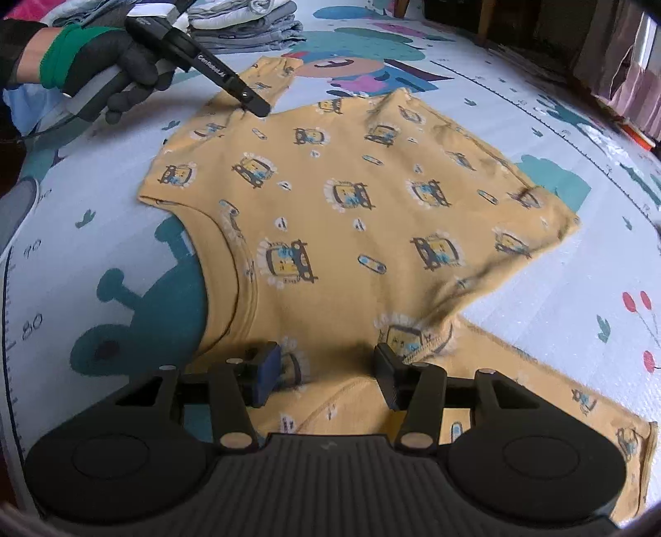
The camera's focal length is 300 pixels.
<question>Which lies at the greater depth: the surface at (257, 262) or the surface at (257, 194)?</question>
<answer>The surface at (257, 194).</answer>
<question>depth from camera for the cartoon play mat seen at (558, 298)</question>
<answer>Approx. 19.1 centimetres.</answer>
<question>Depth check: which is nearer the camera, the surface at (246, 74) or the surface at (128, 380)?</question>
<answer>The surface at (128, 380).</answer>
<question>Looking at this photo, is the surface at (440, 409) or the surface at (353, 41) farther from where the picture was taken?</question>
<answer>The surface at (353, 41).</answer>
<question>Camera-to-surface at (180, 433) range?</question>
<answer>Approx. 5.5 centimetres.</answer>
